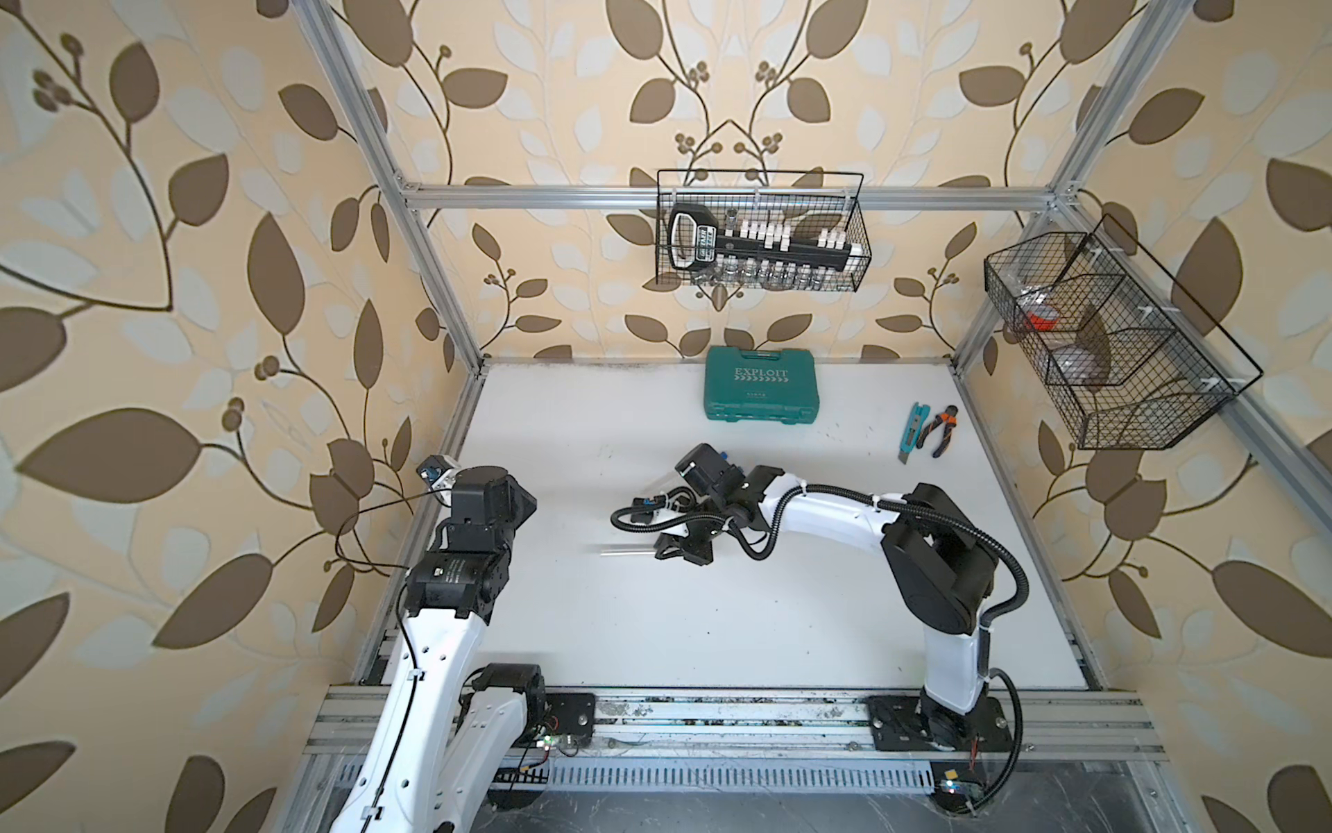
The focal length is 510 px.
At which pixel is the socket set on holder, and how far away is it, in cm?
(694, 232), 84.7 cm
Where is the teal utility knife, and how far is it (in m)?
(912, 426), 1.095 m
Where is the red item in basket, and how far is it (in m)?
(1043, 316), 0.821 m
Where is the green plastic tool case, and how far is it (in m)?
(780, 384), 1.125 m
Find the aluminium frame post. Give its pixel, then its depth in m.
(1059, 197), 0.910 m
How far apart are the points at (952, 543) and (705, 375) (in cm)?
70.9
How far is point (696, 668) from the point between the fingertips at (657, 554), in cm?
18.5
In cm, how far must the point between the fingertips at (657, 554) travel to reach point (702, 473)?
21.2
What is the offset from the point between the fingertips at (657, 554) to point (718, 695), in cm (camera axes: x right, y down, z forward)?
9.8, 19.7, -7.2
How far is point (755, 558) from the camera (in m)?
0.627
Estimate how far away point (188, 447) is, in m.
0.569
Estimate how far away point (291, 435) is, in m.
0.708
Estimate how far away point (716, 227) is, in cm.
83.8
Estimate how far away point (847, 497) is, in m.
0.571
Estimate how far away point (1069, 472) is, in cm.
92.9
